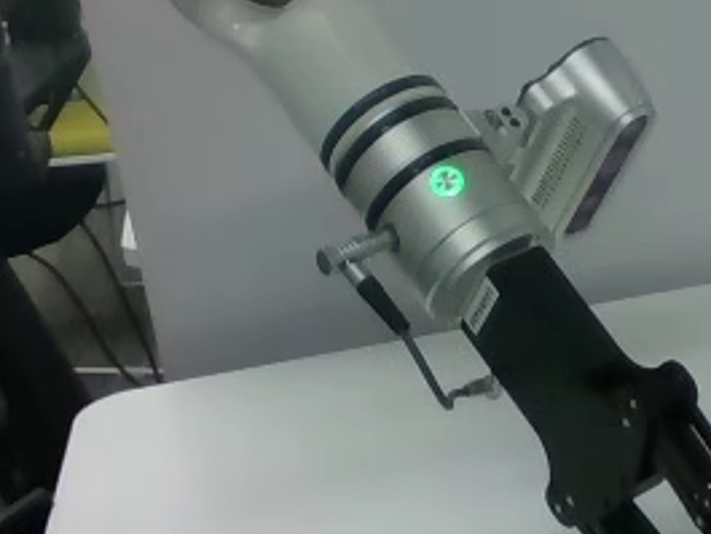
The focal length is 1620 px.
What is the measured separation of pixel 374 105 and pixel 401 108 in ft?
0.034

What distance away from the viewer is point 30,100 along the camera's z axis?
6.622ft

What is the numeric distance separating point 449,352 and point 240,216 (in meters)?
0.145

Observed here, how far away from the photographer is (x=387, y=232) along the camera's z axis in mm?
632

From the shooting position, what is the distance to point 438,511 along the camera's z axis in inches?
29.19

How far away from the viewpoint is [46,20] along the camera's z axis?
7.079ft

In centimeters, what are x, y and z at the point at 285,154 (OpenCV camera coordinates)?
(-3.9, -6.4, 92.3)

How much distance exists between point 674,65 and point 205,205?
0.912ft

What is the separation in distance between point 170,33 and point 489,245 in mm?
345

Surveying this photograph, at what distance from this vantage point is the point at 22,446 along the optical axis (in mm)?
2094

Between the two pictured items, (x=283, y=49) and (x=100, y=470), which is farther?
(x=100, y=470)

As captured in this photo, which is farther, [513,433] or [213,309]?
[213,309]

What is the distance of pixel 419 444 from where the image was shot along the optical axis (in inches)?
31.87

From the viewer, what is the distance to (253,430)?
2.822ft

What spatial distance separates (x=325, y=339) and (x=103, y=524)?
0.219m

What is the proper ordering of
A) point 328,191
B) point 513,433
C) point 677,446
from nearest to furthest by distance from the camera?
point 677,446
point 513,433
point 328,191

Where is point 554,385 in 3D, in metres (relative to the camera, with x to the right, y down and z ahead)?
(0.074, 0.044, 0.600)

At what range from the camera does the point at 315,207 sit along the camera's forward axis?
937 mm

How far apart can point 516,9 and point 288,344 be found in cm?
24.3

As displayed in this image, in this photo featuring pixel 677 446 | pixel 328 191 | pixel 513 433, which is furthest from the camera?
pixel 328 191

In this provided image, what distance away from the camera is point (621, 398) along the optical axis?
0.585 m

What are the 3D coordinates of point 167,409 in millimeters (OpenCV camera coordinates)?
(-102, 78, 906)

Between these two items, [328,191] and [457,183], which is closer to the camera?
[457,183]
